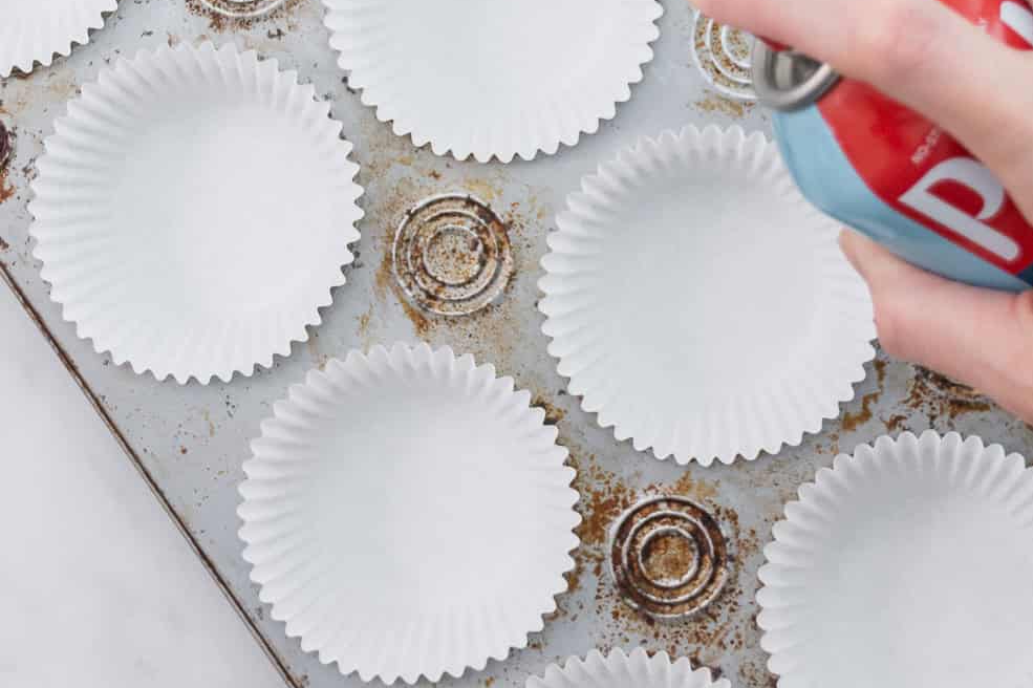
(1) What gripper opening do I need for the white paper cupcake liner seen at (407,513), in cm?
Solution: 7 cm
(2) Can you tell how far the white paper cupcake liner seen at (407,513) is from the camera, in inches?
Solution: 18 in
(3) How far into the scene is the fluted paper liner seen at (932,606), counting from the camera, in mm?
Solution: 461 mm
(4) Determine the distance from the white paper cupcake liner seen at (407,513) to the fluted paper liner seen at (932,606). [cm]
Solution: 11 cm
